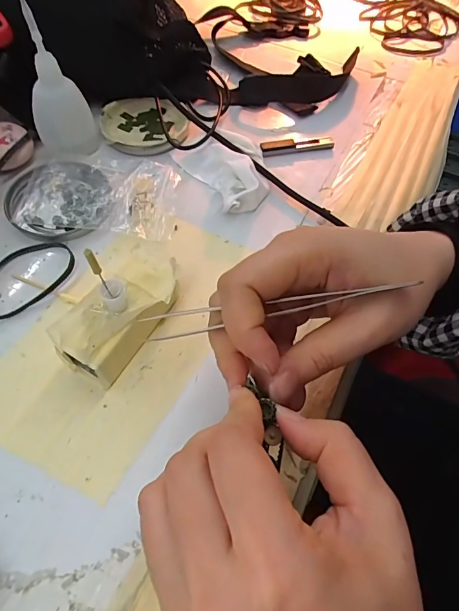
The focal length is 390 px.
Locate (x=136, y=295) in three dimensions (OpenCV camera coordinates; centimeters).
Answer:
(-5.6, -0.6, 23.7)

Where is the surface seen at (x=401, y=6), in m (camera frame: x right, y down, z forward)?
(0.219, -0.382, 0.503)

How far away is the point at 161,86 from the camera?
1.184 ft

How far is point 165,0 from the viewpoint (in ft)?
1.230

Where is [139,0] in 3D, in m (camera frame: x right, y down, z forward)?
(-0.080, -0.270, 0.349)

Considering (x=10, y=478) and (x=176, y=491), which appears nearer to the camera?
(x=176, y=491)

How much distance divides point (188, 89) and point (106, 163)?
12.4 cm

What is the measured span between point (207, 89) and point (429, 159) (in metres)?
0.221

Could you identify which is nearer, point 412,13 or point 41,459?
point 41,459

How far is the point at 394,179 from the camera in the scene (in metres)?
0.339

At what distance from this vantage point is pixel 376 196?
326mm

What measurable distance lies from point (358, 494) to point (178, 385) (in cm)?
13.2

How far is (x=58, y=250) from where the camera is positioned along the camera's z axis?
289 mm

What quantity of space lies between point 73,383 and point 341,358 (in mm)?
161

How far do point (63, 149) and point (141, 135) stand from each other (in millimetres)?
72

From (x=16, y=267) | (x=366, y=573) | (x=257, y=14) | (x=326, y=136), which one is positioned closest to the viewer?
(x=366, y=573)

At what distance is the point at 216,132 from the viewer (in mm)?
353

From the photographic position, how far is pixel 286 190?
32.7cm

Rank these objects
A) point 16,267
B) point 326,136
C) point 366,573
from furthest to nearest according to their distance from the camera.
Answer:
1. point 326,136
2. point 16,267
3. point 366,573

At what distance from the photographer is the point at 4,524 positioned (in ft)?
0.664

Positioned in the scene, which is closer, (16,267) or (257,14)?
(16,267)

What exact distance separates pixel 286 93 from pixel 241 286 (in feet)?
0.991

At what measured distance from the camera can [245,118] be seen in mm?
386
